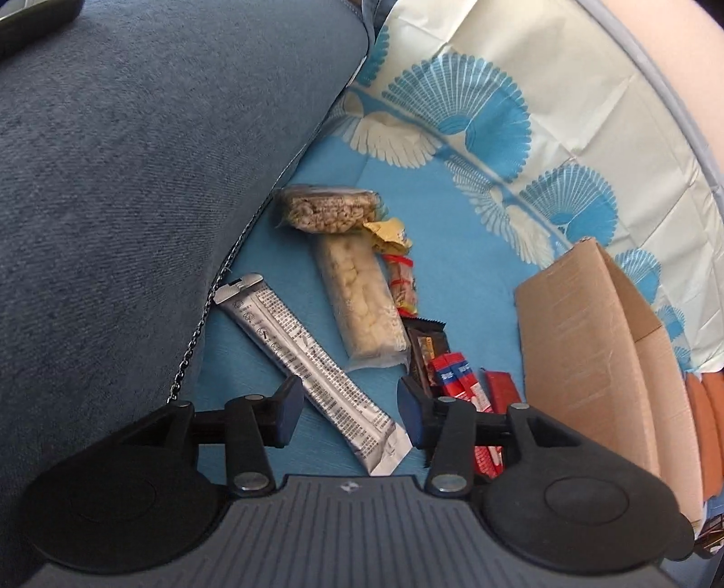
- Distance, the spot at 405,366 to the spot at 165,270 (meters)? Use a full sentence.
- The spot at 165,270 lies at a distance from the spot at 405,366 of about 0.196 meters.
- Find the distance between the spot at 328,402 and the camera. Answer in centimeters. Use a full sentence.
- The camera is separated from the spot at 328,402 by 19.7 centimeters.
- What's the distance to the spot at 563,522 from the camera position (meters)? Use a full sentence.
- In camera coordinates, the spot at 563,522 has a depth of 0.042 meters.
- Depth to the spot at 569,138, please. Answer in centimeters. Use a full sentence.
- The estimated depth of the spot at 569,138 from the camera is 45.3 centimeters.
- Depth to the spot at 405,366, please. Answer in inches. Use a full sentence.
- The distance between the lens and the spot at 405,366 is 9.8 inches.
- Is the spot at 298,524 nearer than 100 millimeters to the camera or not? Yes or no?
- Yes.
